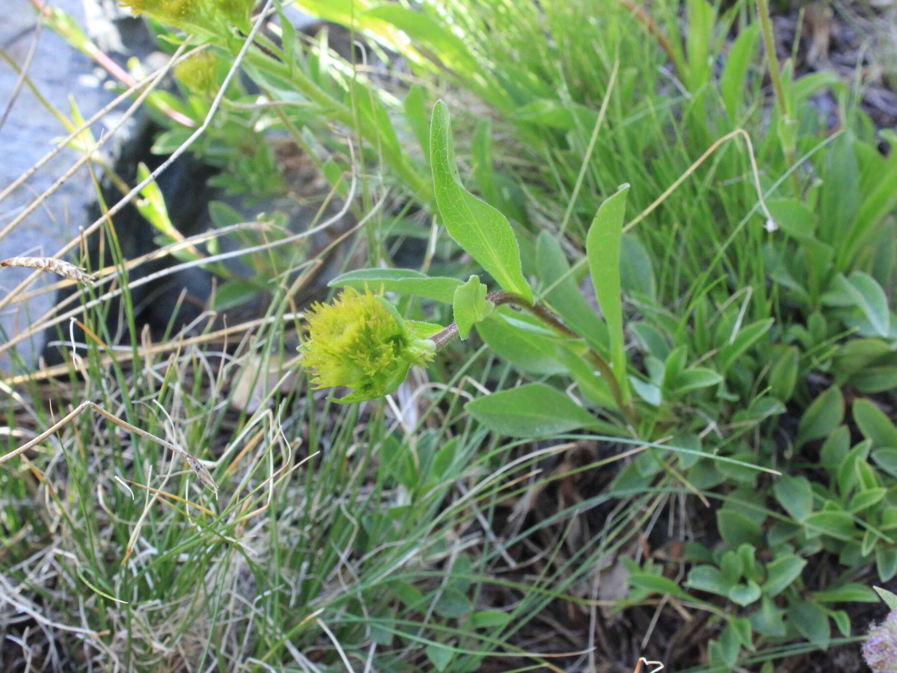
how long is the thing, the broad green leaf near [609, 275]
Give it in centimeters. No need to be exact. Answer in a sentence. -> The maximum extent of the broad green leaf near [609, 275] is roughly 4 cm.
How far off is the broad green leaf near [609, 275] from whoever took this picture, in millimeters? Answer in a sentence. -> Relative to the camera, the broad green leaf near [609, 275] sits at a depth of 250 mm.
